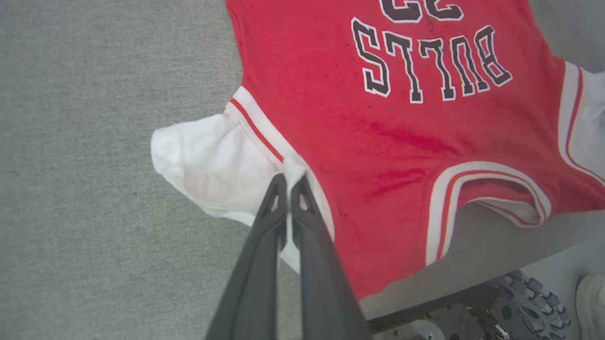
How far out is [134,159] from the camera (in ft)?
0.490

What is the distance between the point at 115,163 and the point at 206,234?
75mm

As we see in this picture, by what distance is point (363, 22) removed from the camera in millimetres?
198

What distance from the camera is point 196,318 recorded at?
147mm

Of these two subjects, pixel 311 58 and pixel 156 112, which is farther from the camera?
pixel 311 58

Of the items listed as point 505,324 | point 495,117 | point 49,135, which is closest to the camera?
point 49,135

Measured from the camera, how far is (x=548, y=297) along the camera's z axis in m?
0.384

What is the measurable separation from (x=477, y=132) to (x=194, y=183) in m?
0.228

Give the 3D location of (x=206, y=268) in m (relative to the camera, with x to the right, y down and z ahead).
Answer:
(-0.062, 0.069, 0.150)

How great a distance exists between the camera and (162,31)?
6.56 inches

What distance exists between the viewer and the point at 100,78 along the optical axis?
0.502ft

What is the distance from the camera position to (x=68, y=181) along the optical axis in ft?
0.461

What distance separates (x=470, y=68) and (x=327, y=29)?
5.46 inches

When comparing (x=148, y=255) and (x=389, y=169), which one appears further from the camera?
(x=389, y=169)

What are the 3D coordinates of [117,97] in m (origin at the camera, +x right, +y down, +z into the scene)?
(-0.125, -0.045, 0.153)

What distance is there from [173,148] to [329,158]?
0.102 m

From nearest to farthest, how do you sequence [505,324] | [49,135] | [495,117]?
[49,135], [495,117], [505,324]

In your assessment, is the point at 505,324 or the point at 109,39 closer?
the point at 109,39

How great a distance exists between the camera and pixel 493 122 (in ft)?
0.662

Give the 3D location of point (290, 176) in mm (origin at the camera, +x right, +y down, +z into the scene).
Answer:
(-4, 5, 94)

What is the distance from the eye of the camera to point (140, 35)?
0.163m

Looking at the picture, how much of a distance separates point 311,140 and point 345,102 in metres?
0.042

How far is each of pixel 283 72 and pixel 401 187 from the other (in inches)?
4.82
